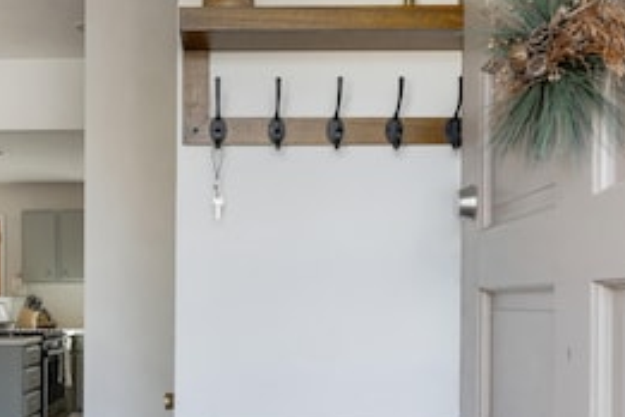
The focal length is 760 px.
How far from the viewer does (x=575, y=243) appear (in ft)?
3.02

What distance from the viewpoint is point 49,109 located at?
162 inches

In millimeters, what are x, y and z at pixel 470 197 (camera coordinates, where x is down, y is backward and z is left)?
(-11, -1385, -264)

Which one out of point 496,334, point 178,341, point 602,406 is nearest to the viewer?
point 602,406

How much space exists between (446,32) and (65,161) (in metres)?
5.45

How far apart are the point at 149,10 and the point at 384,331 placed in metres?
1.90

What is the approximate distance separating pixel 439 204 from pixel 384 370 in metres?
0.40

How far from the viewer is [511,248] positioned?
3.80ft

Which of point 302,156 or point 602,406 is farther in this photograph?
point 302,156

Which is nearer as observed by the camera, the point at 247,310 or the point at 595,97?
the point at 595,97

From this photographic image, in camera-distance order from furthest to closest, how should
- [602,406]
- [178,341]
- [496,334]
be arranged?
[178,341]
[496,334]
[602,406]

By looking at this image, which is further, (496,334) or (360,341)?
(360,341)

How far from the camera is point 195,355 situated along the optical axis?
1723mm

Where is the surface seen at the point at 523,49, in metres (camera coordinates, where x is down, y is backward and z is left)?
(-0.17, -0.93, -0.23)

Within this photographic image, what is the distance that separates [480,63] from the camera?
1332mm

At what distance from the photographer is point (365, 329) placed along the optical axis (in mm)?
1770

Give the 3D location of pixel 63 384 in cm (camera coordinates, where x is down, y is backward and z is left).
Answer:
(161, -663, 228)

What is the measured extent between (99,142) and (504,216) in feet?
7.15

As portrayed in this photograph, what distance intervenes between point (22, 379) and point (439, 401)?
4286 millimetres

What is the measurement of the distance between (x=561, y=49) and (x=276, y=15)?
898mm

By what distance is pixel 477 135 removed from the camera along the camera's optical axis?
1.38 metres

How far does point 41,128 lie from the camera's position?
4.10 meters

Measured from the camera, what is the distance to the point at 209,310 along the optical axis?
1740 millimetres
